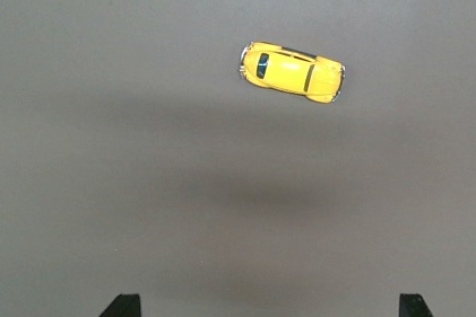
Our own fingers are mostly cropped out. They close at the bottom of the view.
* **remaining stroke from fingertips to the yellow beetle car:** 30 cm.
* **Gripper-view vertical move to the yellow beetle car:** Up.
